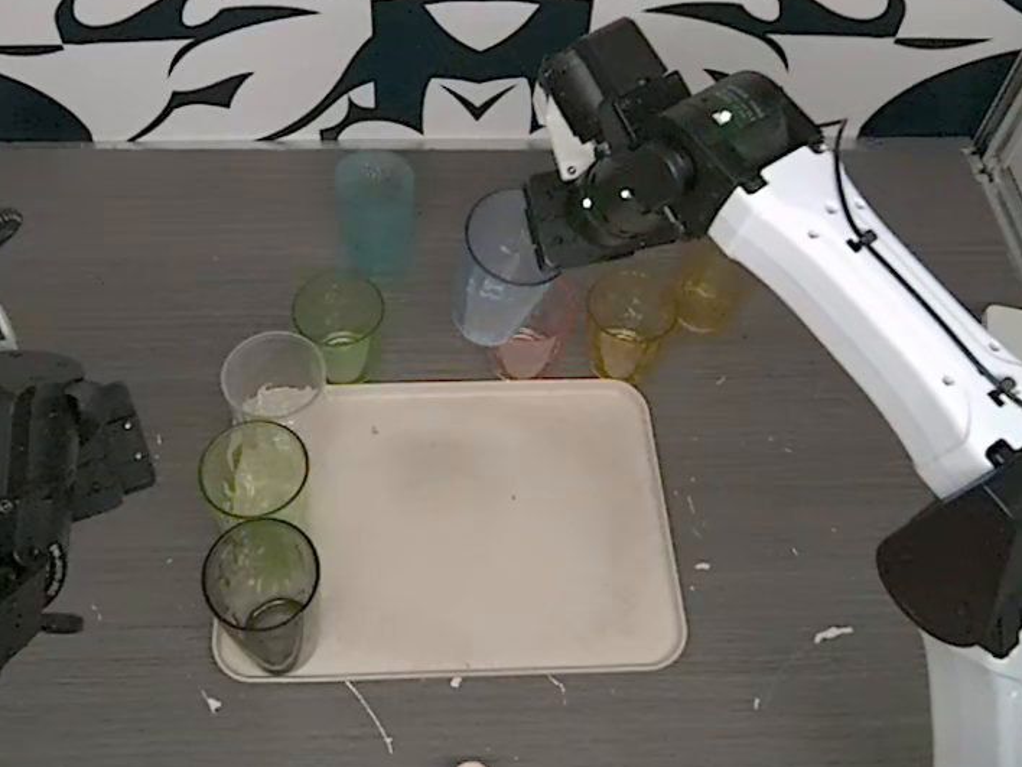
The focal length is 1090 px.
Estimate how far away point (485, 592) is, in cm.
90.7
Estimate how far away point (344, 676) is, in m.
0.856
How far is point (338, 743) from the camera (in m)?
0.840
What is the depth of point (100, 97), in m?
1.238
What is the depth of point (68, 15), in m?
1.150
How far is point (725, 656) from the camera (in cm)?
87.5
